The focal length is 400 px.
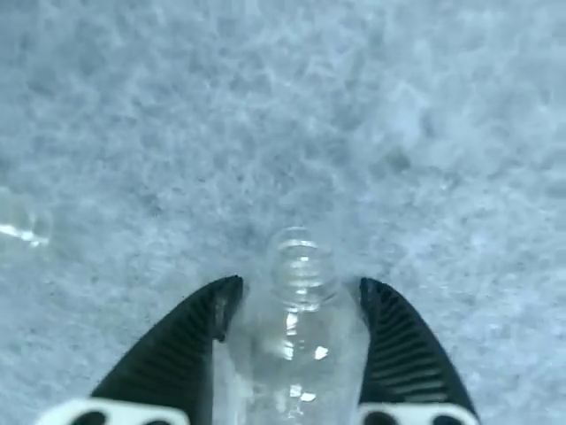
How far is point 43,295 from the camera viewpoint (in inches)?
5.42

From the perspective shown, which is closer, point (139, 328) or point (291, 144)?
point (291, 144)

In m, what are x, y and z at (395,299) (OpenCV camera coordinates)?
(0.028, 0.024, 0.111)

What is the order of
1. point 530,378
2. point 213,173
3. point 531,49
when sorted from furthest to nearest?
1. point 530,378
2. point 213,173
3. point 531,49

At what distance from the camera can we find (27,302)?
140mm

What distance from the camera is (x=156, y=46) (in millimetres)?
97

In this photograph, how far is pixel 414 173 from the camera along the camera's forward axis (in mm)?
106

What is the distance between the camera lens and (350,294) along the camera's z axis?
0.394 feet

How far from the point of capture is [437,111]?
0.322 feet

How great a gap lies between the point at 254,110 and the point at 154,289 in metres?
0.070

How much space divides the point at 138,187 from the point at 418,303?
0.092 meters

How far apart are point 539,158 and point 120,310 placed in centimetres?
13.5

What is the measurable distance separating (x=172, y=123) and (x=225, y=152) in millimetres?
15

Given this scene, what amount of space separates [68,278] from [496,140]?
0.136 metres

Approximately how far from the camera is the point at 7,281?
5.37 inches

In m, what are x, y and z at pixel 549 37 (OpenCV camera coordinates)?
(0.057, -0.039, 0.089)

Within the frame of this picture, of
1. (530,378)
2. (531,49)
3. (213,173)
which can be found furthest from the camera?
(530,378)

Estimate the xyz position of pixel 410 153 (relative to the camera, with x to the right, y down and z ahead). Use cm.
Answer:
(3.0, -1.5, 10.4)

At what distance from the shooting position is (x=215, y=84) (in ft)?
0.329

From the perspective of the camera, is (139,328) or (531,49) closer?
(531,49)

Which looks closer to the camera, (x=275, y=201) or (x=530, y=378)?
(x=275, y=201)

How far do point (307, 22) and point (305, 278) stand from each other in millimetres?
68

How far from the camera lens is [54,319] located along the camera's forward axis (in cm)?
14.3
